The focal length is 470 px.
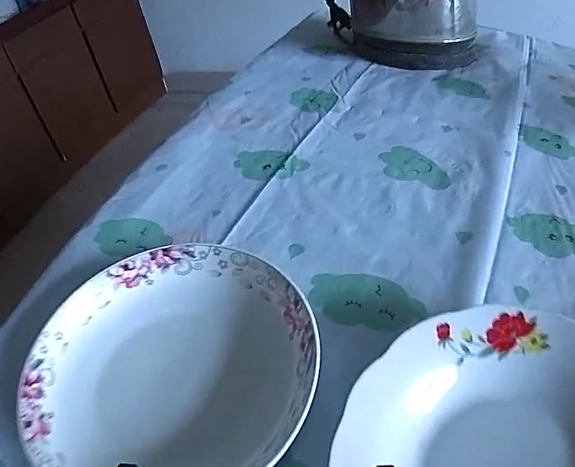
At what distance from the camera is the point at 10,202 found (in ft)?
5.715

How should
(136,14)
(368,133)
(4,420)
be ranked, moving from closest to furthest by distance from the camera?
(4,420)
(368,133)
(136,14)

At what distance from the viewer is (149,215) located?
0.372 metres

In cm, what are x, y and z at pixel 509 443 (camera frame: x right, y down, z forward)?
(11.6, 10.0, 20.4)

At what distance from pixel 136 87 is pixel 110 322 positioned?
7.470ft

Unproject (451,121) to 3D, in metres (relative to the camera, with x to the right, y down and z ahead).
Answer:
(0.156, -0.114, 0.428)

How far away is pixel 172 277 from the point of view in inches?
11.71

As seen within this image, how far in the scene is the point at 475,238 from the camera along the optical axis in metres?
0.312

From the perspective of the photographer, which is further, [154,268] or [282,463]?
[154,268]

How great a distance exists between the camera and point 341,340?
0.866 ft

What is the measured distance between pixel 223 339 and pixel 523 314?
17.3cm

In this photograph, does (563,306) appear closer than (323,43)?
Yes

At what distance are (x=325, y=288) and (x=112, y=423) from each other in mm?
153

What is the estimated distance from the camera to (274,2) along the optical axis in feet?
6.332

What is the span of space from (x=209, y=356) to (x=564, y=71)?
567mm

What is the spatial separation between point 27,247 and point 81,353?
5.675 feet

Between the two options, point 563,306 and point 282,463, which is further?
point 563,306

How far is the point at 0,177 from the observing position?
5.493ft

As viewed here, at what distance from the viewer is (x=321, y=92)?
1.618 feet

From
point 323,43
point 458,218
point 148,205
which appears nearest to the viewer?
point 458,218

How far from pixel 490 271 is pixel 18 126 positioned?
1.939 metres

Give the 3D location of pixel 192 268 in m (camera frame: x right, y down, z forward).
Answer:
(-0.060, 0.022, 0.296)

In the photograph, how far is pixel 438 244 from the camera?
0.311 meters
